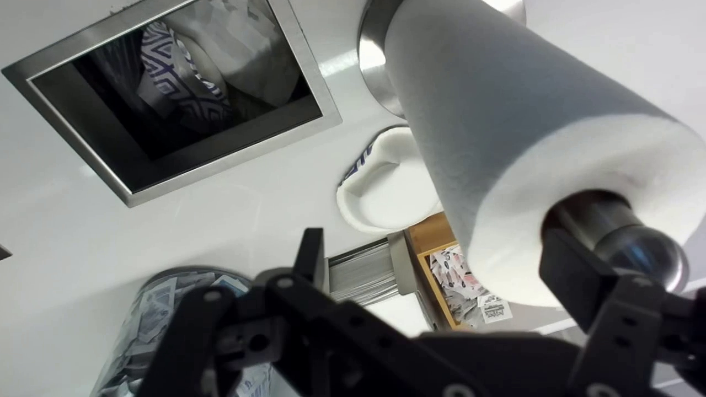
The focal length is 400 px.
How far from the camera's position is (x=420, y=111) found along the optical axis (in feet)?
0.847

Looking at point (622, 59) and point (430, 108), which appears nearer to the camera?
point (430, 108)

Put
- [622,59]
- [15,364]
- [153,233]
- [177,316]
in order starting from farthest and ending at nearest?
[15,364] > [153,233] > [622,59] > [177,316]

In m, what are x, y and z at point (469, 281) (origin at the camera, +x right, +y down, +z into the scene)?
(0.153, 0.110, 0.545)

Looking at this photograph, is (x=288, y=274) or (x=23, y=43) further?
(x=23, y=43)

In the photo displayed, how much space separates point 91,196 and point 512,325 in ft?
1.885

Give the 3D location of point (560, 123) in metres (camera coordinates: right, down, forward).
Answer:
(0.080, -0.030, 0.158)

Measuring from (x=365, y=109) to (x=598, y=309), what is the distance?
362 mm

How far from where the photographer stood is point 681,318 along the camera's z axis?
0.362 ft

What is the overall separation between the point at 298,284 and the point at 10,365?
2.673 ft

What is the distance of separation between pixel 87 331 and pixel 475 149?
0.688m

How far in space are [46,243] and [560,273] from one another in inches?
23.99

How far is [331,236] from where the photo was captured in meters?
0.560

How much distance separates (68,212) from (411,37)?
463 millimetres

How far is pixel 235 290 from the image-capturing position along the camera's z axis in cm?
55.5

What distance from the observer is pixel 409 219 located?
0.515m

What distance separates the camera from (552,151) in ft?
0.524

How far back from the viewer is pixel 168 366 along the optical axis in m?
0.083

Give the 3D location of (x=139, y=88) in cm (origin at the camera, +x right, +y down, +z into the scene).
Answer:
(-32.7, -16.9, 61.1)

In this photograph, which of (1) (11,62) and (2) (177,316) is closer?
(2) (177,316)

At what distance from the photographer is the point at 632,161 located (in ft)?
0.541

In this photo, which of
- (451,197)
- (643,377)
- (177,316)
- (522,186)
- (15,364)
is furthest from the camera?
(15,364)

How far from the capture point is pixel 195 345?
0.292 feet
